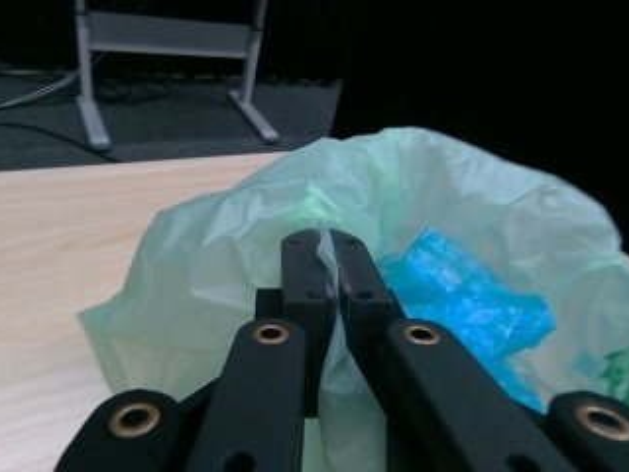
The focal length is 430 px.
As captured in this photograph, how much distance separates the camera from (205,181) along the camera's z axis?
1.447 ft

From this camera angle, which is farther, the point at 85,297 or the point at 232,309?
the point at 85,297

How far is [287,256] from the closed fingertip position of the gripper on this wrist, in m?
0.020

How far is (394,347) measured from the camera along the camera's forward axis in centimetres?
6.9

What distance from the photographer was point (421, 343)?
0.070m

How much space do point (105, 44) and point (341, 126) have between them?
3.329 ft

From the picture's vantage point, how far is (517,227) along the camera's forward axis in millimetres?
218

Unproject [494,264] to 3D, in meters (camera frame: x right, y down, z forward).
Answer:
(0.089, 0.014, 0.220)

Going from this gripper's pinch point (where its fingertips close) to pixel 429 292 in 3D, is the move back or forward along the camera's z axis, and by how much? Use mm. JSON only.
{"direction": "forward", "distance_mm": 79}

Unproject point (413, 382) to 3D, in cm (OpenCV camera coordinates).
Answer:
(1.4, 2.1, 6.2)

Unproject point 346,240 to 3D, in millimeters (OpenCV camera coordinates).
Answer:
(8, 1, 106)

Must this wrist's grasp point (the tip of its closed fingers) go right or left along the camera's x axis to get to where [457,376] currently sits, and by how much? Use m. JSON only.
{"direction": "right", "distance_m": 0.020}

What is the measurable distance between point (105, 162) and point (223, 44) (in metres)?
0.797

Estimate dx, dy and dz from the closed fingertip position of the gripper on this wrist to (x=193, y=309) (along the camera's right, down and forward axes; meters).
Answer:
(-0.037, 0.015, 0.013)

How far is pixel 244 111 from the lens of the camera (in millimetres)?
2084

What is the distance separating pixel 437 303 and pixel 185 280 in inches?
4.50

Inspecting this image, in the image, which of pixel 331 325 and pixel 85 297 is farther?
pixel 85 297

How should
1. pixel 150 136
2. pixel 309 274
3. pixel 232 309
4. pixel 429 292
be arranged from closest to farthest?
pixel 309 274 → pixel 232 309 → pixel 429 292 → pixel 150 136

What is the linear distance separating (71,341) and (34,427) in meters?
0.058

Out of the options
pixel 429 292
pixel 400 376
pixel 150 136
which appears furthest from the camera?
pixel 150 136

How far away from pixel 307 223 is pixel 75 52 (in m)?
2.322

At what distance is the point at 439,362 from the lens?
0.216 ft

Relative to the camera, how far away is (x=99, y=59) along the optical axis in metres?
2.002

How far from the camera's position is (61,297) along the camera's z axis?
28.7 cm

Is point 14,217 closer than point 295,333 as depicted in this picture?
No

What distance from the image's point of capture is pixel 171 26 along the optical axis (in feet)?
5.823

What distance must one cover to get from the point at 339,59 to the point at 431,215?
2.701 meters
